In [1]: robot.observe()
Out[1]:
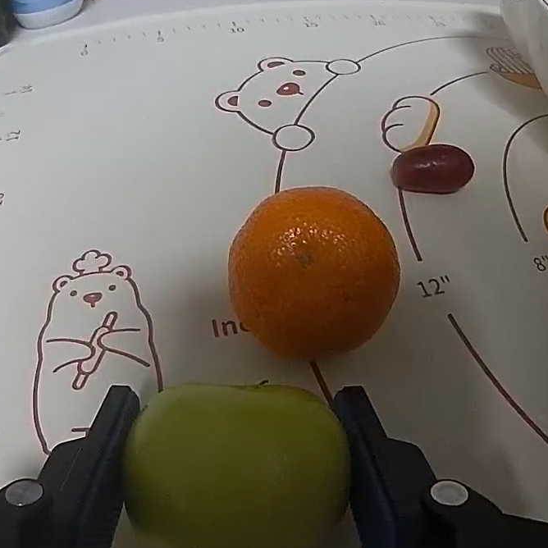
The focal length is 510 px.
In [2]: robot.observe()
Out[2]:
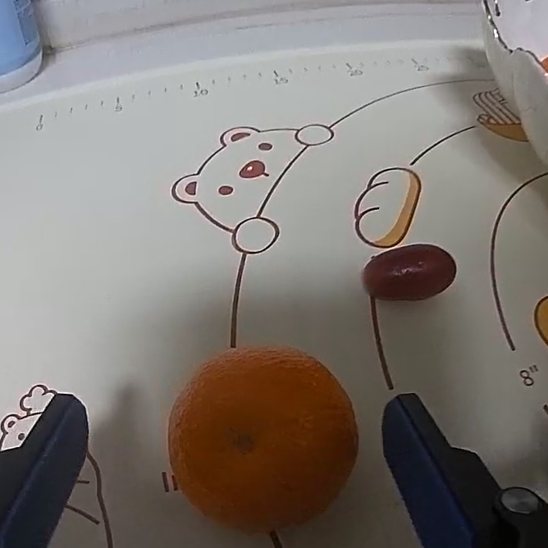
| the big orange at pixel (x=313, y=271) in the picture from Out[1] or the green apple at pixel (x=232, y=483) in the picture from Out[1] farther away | the big orange |
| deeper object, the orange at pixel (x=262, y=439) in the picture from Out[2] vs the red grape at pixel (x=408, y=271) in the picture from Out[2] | the red grape |
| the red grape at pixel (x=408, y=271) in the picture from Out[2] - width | 2 centimetres |
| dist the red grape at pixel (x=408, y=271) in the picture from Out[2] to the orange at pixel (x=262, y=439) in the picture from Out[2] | 9 centimetres |
